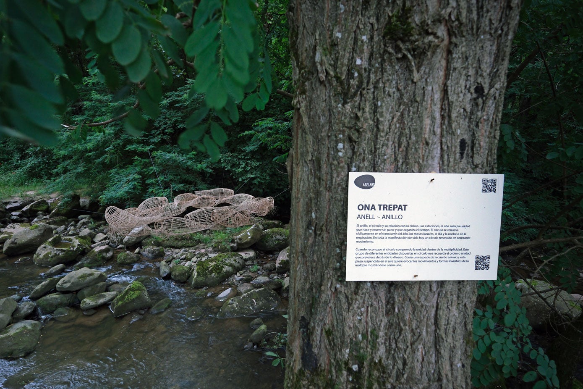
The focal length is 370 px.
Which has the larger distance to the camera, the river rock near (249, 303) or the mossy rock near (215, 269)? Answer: The mossy rock.
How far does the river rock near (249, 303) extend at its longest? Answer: 0.70m.
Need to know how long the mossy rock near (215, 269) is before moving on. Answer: 0.72m.
